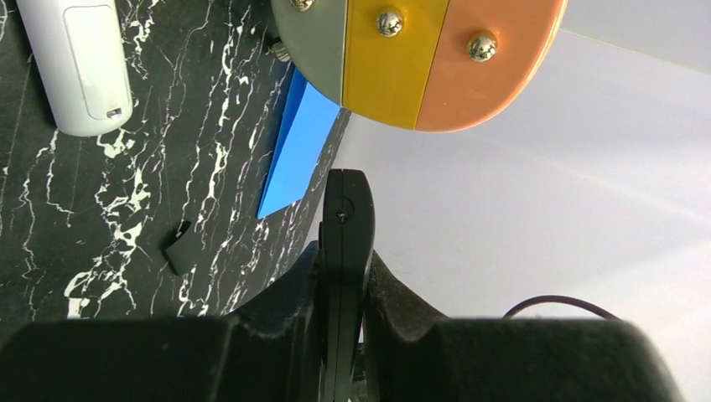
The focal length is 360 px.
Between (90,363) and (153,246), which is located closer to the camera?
(90,363)

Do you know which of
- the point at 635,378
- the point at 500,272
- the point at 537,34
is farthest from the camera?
the point at 500,272

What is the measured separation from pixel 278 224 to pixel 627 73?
0.71m

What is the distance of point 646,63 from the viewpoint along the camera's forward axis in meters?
0.67

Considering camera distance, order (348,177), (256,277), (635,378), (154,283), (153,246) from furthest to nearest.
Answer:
(256,277), (154,283), (153,246), (348,177), (635,378)

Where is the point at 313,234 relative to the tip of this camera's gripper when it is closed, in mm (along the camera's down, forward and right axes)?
(51, 692, -81)

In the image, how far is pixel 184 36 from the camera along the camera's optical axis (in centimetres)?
27.6

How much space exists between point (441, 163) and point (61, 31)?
26.99 inches

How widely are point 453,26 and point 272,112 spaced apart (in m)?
0.24

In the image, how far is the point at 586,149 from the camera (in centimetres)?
69.8

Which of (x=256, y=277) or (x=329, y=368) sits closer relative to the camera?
(x=329, y=368)

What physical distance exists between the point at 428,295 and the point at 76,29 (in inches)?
29.46

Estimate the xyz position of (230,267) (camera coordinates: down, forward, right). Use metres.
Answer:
(0.088, 0.502, -0.165)

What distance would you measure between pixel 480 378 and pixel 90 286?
13.31 inches

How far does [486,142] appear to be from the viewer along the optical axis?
749 millimetres

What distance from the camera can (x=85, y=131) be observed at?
0.21 metres

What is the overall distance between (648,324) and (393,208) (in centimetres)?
53.4

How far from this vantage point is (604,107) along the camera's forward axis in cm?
68.8

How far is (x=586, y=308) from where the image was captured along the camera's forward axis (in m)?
0.71

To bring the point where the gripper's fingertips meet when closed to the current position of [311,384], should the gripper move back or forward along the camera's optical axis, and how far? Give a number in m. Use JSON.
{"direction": "back", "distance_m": 0.067}

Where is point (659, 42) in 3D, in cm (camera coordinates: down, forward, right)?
(-29.3, 64.7, 56.0)

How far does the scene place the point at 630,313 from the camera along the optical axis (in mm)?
688

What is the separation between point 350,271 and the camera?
0.288 feet

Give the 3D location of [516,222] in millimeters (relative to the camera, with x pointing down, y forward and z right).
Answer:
(36, 739, 342)

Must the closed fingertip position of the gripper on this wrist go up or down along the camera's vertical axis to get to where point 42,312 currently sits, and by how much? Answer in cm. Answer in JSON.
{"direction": "down", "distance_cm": 5.9}

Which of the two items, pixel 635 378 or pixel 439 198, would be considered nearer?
pixel 635 378

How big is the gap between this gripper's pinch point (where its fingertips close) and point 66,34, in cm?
18.1
